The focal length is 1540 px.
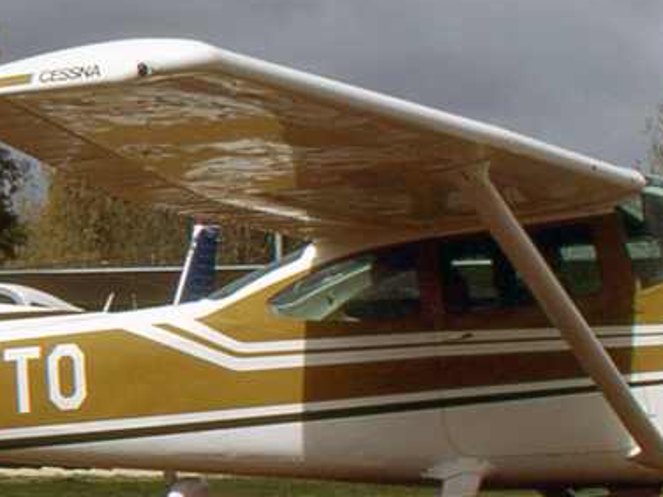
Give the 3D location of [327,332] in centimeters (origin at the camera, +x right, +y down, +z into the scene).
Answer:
(-3, 54, 987)

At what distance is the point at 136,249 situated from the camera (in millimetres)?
74901

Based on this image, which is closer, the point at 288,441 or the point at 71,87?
the point at 71,87

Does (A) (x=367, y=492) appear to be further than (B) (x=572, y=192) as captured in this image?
Yes

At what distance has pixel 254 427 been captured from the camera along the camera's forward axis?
1001cm

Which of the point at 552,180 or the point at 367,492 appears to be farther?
the point at 367,492

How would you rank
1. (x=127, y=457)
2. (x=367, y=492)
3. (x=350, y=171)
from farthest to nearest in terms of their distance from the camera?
(x=367, y=492)
(x=127, y=457)
(x=350, y=171)

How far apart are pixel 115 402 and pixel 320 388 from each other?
1.51 metres

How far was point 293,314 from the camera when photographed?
1002cm

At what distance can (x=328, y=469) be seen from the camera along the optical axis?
9.86m

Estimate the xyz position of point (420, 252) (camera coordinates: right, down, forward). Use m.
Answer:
(0.56, 0.03, 9.70)

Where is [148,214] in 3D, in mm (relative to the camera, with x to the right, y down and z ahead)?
(-8826, -1643, 74286)

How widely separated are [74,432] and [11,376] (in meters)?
0.65

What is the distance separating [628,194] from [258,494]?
16.6m

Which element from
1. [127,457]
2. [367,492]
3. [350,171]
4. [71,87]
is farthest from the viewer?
[367,492]

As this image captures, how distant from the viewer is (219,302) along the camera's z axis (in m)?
10.3

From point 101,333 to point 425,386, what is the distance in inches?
94.9

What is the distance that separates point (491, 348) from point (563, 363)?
1.49 feet

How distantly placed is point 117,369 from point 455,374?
2413 millimetres

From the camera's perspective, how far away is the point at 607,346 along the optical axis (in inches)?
365

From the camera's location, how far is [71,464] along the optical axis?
10743 millimetres

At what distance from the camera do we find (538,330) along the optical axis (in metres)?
9.37

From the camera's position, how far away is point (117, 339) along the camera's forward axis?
34.4 ft
